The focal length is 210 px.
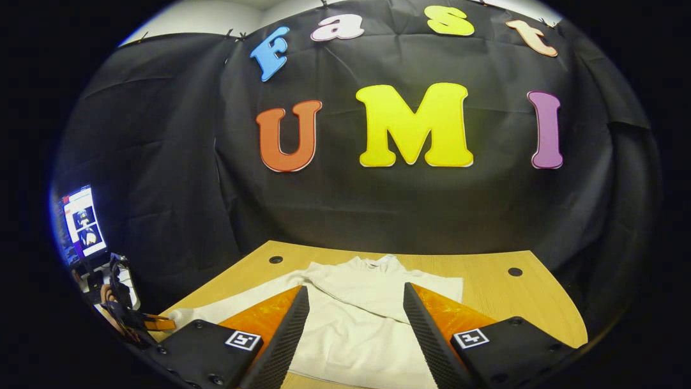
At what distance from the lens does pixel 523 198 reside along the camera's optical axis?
0.489 m

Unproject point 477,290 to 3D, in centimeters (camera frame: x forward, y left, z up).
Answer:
(40.7, -35.1, -29.2)

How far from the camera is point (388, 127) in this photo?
0.613 meters

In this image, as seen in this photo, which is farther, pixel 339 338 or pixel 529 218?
pixel 529 218

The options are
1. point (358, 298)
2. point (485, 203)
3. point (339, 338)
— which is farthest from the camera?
point (485, 203)

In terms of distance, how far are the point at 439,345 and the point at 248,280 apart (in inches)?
27.13

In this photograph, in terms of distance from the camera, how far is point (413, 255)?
0.665 meters

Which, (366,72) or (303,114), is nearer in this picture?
(366,72)

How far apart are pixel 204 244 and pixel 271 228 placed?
1.287 ft

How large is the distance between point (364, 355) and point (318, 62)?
1.004 m

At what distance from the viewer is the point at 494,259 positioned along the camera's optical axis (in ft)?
1.746

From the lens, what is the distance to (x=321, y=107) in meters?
0.673

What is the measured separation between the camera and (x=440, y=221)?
2.030 ft

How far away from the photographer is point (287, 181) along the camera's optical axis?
0.784m

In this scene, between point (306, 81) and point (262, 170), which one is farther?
point (262, 170)

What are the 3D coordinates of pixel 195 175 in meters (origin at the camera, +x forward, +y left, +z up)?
(0.741, 0.683, 0.104)

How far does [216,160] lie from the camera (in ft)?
2.773

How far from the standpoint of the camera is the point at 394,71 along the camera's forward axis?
1.852 feet

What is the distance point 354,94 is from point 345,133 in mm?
165

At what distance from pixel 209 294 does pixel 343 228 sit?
22.03 inches

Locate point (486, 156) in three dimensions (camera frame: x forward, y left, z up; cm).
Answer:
(51.4, -43.2, 13.9)

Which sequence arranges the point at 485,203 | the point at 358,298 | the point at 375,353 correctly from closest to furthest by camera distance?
the point at 375,353, the point at 358,298, the point at 485,203

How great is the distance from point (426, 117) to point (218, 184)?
0.946 m
